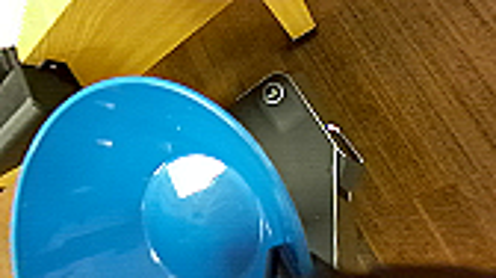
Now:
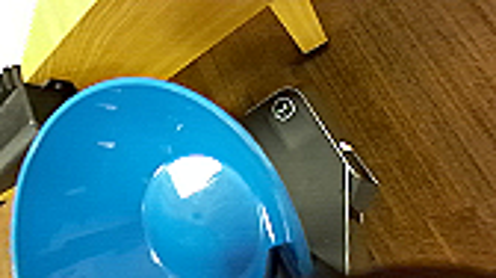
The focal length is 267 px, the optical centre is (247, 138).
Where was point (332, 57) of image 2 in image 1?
[320, 43]
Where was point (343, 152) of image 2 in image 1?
[332, 134]
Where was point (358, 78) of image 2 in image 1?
[346, 63]
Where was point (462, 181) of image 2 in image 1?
[445, 160]
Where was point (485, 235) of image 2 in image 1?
[466, 210]
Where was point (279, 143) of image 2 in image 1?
[268, 127]
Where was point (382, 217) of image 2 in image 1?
[370, 196]
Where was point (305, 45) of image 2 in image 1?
[294, 31]
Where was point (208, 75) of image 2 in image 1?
[199, 63]
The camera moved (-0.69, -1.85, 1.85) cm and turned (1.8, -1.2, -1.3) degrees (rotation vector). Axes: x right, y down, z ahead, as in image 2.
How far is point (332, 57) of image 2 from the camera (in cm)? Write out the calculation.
Match in image 1: (320, 43)
Lens distortion: small
Without the rotation = (320, 43) rotated by (-1.8, 1.2, 1.3) degrees = (327, 54)
Disparity in x = 327 - 332 = -5 px, too small to triangulate
Depth ≈ 85.3 cm
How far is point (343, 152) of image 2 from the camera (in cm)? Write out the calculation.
Match in image 1: (332, 134)
Lens distortion: small
Without the rotation = (332, 134) rotated by (-1.8, 1.2, 1.3) degrees = (338, 144)
Disparity in y = 144 - 152 = -8 px, too small to triangulate
Depth ≈ 59.1 cm
